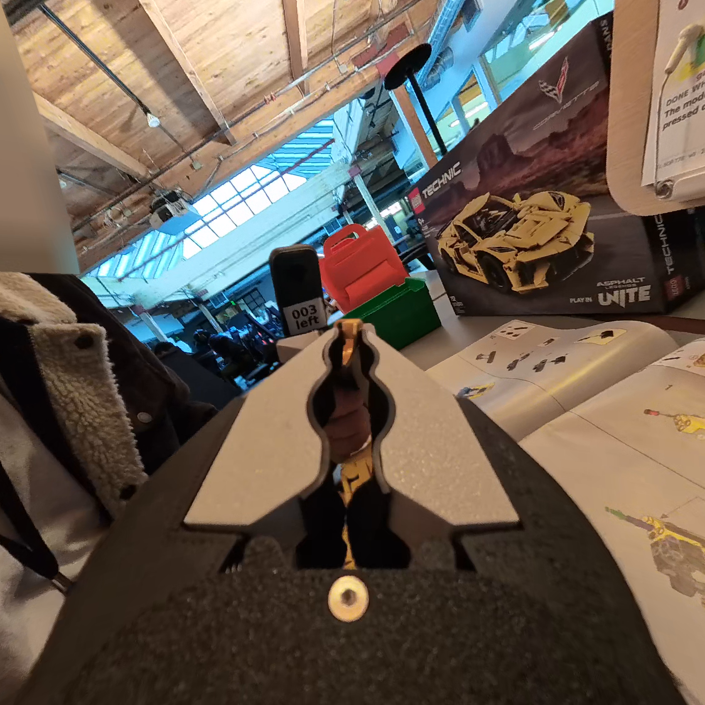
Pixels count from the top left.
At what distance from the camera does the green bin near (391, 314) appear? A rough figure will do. 27 in.
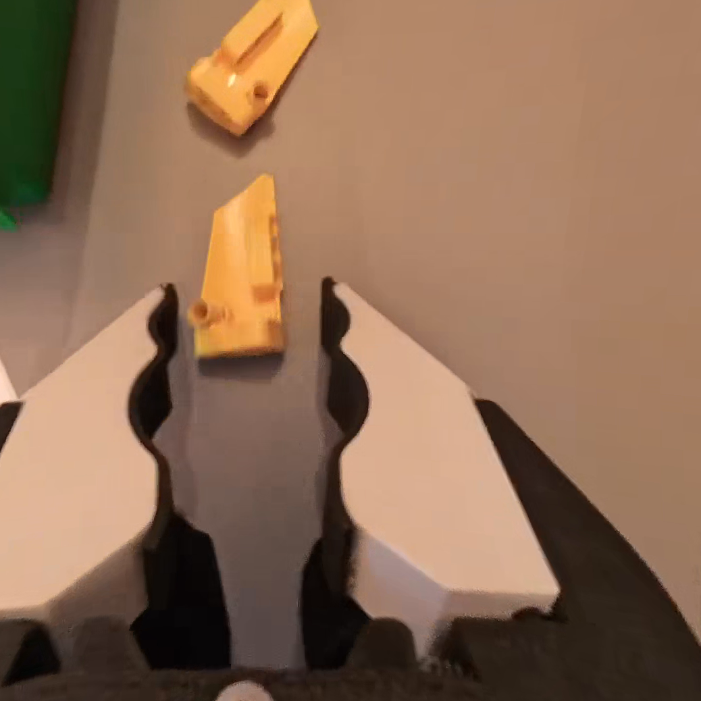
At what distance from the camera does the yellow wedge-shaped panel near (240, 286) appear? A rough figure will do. 6 in.
